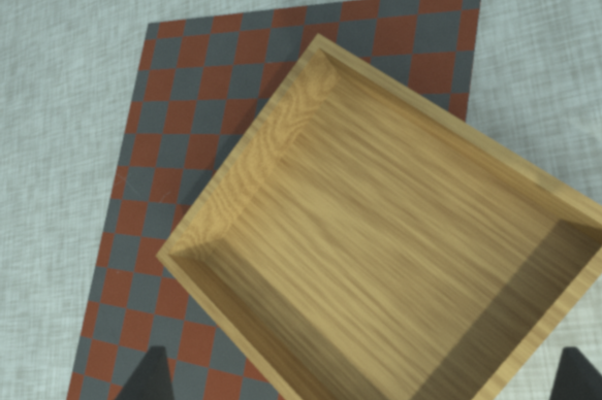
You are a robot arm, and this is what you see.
- Euclidean distance to the tray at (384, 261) from fingertips (mm): 144
- left or right from the jaws to point (310, 19): left
- point (329, 395) lateral displacement from the fingertips (mm; count right as positive): -8
- fingertip-to-point (361, 314) distance (mm): 140
- point (329, 395) along-axis offset from the gripper tips (mm): 100
